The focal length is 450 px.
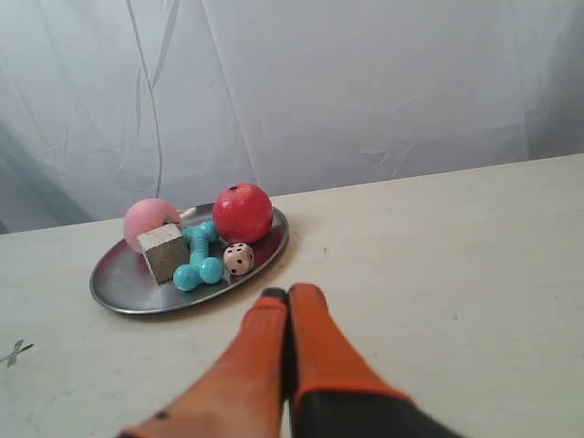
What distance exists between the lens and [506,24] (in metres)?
0.669

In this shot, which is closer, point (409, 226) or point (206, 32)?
point (409, 226)

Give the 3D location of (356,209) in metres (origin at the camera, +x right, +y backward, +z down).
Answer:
(0.091, -0.621, 0.012)

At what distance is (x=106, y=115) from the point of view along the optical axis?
0.816 m

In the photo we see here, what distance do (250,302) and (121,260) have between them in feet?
0.751

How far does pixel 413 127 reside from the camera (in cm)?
75.7

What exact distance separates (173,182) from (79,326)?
394mm

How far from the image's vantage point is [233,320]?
46.1 centimetres

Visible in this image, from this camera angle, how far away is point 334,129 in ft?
2.541

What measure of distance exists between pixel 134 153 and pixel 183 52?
0.716 feet

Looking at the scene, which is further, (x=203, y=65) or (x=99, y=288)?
(x=203, y=65)

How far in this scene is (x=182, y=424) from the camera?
6.0 cm

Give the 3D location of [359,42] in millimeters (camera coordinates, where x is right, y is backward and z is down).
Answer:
(107, -705, -247)

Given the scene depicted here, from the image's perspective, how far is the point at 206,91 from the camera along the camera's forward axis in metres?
0.772

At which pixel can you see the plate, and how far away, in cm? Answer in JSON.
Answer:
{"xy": [129, 292], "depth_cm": 54.6}

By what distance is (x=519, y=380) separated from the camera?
12.95 inches

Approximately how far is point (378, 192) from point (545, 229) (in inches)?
8.91

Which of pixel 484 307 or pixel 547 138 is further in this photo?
pixel 547 138
